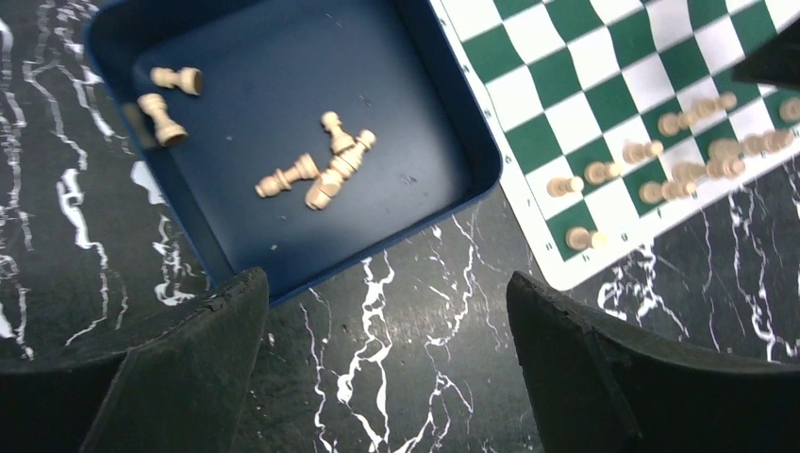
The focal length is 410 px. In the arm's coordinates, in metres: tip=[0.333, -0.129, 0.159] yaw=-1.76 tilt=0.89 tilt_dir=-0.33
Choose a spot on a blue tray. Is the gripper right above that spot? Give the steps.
Blue tray: pixel (295, 58)
Where the gripper would land: (361, 259)
Gap right in the picture ~ -0.041 m
Gap up in the picture ~ 0.135 m
Picture right, in the arm's axes = (cos(yaw), sin(yaw)) = (cos(-1.76), sin(-1.76)) = (-0.188, -0.982)
Picture up, in the arm's axes = (-sin(yaw), cos(yaw)) = (0.982, -0.188)
Move = gap right * picture right + gap up * picture up = -0.041 * (-0.188, -0.982) + 0.135 * (0.982, -0.188) = (0.140, 0.015) m
Target = tip + move = (0.333, -0.129) + (0.140, 0.015) = (0.473, -0.114) m
Length of the move = sqrt(0.140**2 + 0.015**2) = 0.141 m
Lined up (within 0.02 m)? 0.141 >= 0.02, so no
